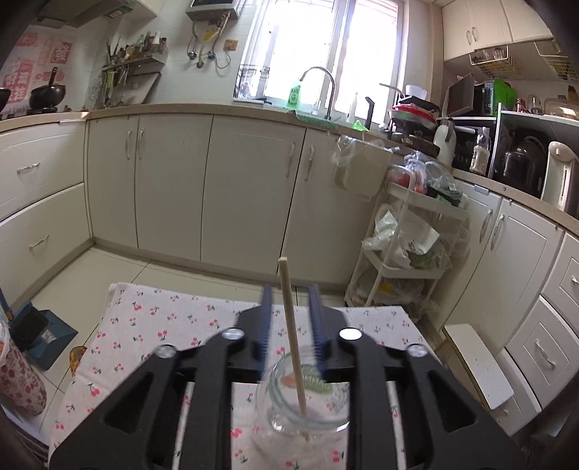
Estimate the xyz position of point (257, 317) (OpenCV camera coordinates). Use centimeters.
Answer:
(-1.3, 3.5, 9.1)

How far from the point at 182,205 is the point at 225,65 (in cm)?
97.8

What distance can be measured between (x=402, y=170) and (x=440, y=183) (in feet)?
0.57

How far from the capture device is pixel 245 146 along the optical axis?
81.7cm

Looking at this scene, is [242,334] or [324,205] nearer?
[242,334]

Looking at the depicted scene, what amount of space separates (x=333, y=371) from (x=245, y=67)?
5.262 feet

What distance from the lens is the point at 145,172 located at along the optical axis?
0.83m

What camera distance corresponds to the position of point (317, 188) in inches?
34.68

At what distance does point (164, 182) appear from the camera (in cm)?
85.9

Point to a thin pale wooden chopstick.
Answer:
[293,347]

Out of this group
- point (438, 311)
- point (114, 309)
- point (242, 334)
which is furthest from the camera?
point (438, 311)

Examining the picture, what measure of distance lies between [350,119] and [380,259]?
0.99 m

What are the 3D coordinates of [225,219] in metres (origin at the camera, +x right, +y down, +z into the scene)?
(-0.268, -0.068, 0.939)

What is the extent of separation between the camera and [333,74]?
1.21m

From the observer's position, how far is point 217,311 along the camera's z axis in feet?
1.01

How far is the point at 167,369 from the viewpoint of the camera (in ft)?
0.18

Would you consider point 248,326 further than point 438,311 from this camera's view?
No

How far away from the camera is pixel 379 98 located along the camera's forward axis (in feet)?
4.17
